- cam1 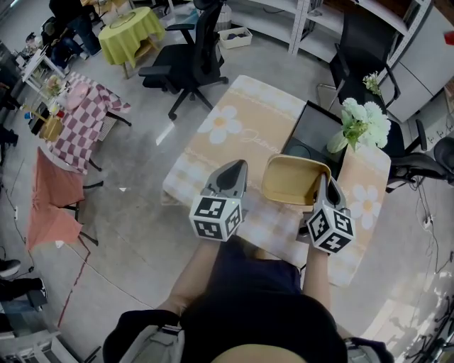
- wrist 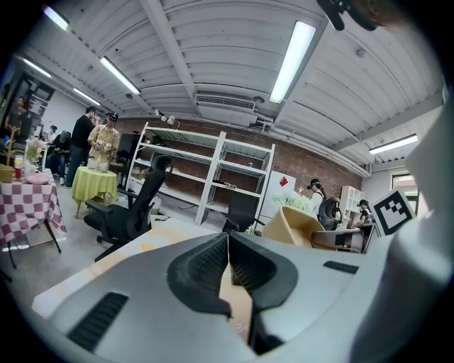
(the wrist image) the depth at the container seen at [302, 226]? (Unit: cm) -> About 20 centimetres.
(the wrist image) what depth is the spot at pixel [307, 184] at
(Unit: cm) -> About 235 centimetres.
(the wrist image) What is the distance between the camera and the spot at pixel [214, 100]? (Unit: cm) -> About 189 centimetres.
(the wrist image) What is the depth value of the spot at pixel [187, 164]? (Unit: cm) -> About 255 centimetres.
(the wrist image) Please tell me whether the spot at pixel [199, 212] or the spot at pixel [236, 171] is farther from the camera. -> The spot at pixel [236, 171].
